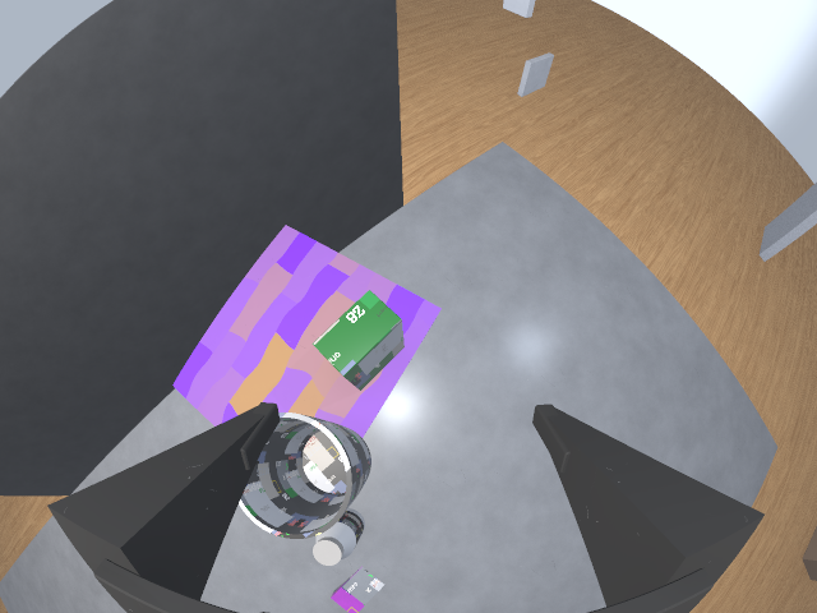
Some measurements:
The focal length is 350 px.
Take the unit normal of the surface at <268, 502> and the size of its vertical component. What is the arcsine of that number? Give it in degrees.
1
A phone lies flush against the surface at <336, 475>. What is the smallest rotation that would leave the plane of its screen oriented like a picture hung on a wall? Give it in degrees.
90
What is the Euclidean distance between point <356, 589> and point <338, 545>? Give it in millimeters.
156
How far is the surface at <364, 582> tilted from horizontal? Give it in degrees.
25
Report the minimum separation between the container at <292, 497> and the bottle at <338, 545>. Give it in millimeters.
15
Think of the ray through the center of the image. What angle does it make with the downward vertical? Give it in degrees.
21
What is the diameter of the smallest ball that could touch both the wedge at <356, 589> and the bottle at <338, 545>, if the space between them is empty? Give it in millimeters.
46
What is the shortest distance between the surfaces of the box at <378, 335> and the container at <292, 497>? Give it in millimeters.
50
